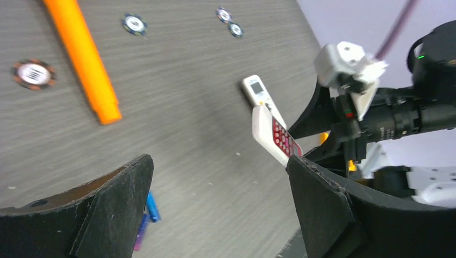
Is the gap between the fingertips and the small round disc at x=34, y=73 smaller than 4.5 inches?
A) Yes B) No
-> B)
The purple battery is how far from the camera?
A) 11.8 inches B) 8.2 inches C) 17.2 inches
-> A)
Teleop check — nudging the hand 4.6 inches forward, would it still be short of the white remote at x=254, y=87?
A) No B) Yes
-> B)
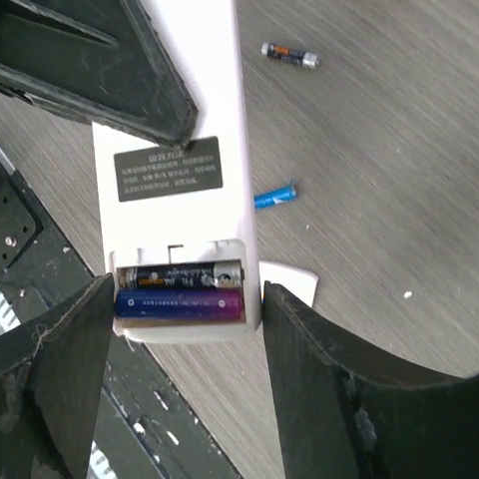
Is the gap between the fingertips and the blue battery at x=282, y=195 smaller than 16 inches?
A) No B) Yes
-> B)
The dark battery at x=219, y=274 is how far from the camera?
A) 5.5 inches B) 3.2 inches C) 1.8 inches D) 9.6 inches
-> A)
